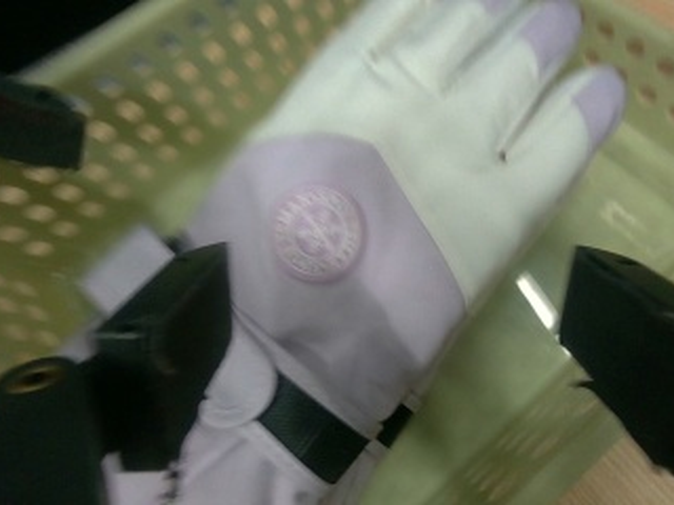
How far off is the pale green perforated basket at <64, 211> from whoever took this picture (cm)? Format: JSON
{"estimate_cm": 21.3}

does the camera sit more than 30 centimetres from pixel <24, 289>
Format: JSON
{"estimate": false}

Tell me if pixel <186, 365> is farther away than pixel <607, 160>. Format: JSON
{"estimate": false}

I'd like the distance from the camera to pixel <199, 47>. (Unit: cm) Format: JSON
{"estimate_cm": 20.0}

Who's closer to the camera, pixel <630, 171> or pixel <375, 32>? Format: JSON
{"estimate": "pixel <375, 32>"}

Pixel <340, 247> is how far from the camera (cm)? Format: JSON
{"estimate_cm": 13.6}

